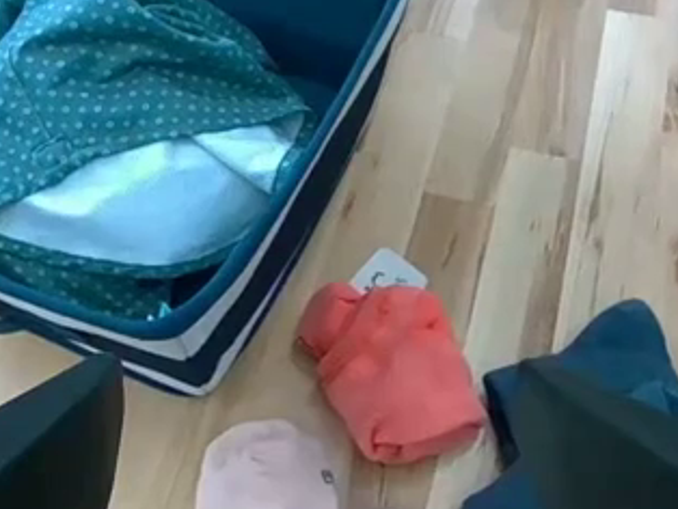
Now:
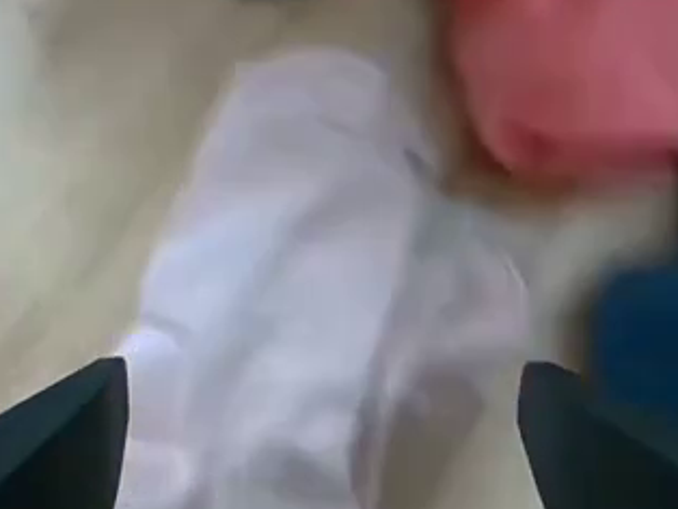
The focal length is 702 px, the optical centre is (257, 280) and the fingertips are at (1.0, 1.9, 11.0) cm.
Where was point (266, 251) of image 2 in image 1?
out of view
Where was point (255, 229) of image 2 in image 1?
out of view
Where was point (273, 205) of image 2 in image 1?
out of view
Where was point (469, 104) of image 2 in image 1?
[349, 429]
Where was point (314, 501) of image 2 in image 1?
out of view
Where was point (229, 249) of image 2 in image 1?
out of view
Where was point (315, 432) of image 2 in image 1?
out of view
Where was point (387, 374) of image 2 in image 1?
out of view
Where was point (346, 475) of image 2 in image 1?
out of view
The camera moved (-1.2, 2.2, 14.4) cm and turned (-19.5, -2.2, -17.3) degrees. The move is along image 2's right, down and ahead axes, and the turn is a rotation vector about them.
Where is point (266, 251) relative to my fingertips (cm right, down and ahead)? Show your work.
In image 1: out of view, so can't triangulate
Depth ≈ 19.7 cm
Right of the camera = (x - centre x) · depth / focal length = (266 - 257) · 19.7 / 702 = 0.3 cm
Down from the camera = (y - centre y) · depth / focal length = (251 - 280) · 19.7 / 702 = -0.8 cm
From the fingertips = (right, down, depth) - fingertips = (0.3, -0.8, 19.7) - (1.0, 1.9, 11.0) = (-0.7, -2.7, 8.7) cm
Between the fingers? no
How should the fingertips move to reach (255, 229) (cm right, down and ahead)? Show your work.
In image 1: out of view, so can't triangulate
Depth ≈ 19.9 cm
Right of the camera = (x - centre x) · depth / focal length = (255 - 257) · 19.9 / 702 = -0.1 cm
Down from the camera = (y - centre y) · depth / focal length = (229 - 280) · 19.9 / 702 = -1.4 cm
From the fingertips = (right, down, depth) - fingertips = (-0.1, -1.4, 19.9) - (1.0, 1.9, 11.0) = (-1.1, -3.3, 8.9) cm
Between the fingers? no
